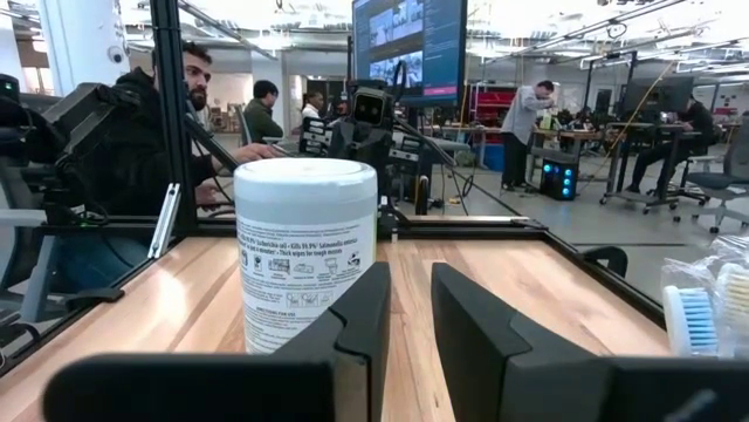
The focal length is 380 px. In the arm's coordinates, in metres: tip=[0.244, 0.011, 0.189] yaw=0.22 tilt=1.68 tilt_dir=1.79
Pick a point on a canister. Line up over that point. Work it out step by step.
Canister: pixel (307, 251)
Going straight down, the gripper lands: below the image
Offset right in the image ≈ -0.052 m
Offset up in the image ≈ 0.121 m
Image right, in the arm's axes = (cos(yaw), sin(yaw)) = (cos(0.22), sin(0.22)) = (0.976, 0.218)
Image up, in the arm's axes = (-sin(yaw), cos(yaw)) = (-0.218, 0.976)
Move = offset right · image right + offset up · image up = -0.052 · (0.976, 0.218) + 0.121 · (-0.218, 0.976) = (-0.077, 0.107) m
Goal = tip + move = (0.244, 0.011) + (-0.077, 0.107) = (0.167, 0.118) m
Length of the move = √((-0.077)² + 0.107²) = 0.132 m
Lined up before moving (within 0.02 m)? 0.132 ≥ 0.02, so no
